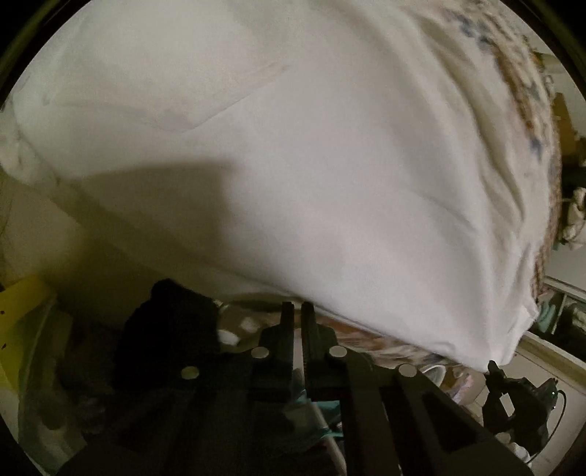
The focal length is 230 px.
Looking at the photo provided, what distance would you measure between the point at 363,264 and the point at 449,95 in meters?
0.139

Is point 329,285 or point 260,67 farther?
point 329,285

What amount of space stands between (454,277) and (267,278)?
0.129m

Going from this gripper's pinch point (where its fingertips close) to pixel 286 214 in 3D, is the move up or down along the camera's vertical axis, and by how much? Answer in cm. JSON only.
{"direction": "up", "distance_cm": 5.0}

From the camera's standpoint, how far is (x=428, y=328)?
0.140 meters

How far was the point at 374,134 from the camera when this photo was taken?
9.9 centimetres

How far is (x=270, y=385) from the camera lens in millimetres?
61

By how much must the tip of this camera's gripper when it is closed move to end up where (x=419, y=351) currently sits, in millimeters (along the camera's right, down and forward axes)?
(100, 49, 18)

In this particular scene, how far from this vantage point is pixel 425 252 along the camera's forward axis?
122 millimetres

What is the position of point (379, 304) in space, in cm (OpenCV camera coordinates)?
(5.0, 3.4, 12.6)

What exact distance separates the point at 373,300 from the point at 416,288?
32 millimetres

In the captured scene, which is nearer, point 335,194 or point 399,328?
point 335,194

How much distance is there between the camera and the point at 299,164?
9.7 cm

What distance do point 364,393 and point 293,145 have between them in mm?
100

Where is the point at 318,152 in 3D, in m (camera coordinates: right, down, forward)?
(0.010, -0.044, 0.097)

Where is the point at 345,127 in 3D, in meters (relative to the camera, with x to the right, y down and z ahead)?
(0.024, -0.058, 0.095)

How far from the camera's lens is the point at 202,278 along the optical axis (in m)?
0.107

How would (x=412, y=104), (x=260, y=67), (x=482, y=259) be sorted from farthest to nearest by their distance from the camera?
(x=482, y=259)
(x=412, y=104)
(x=260, y=67)

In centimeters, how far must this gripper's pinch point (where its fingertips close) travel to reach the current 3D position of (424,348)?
11.6

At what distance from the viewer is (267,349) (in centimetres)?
7.5

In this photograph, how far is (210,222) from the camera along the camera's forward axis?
9.8 cm

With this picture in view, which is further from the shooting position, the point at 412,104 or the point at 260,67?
the point at 412,104

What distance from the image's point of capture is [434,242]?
12.1 centimetres

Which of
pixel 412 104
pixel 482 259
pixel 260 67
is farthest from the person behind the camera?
pixel 482 259

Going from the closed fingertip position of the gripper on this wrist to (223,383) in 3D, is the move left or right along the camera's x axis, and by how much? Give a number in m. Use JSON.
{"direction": "left", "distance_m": 0.022}

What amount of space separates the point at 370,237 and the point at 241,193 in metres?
0.068

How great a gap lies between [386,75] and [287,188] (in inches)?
3.73
